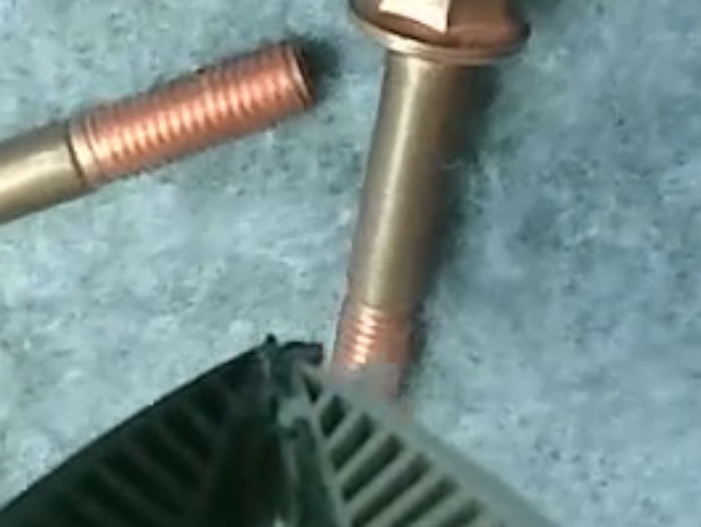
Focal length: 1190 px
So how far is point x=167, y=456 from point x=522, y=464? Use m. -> About 0.074 m
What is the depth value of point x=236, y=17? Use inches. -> About 5.6 in
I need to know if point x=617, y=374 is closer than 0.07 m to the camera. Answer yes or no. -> No
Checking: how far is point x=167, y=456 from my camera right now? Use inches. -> About 4.4 in
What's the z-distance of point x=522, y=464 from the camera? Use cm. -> About 17.2 cm
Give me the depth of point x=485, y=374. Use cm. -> About 16.5 cm
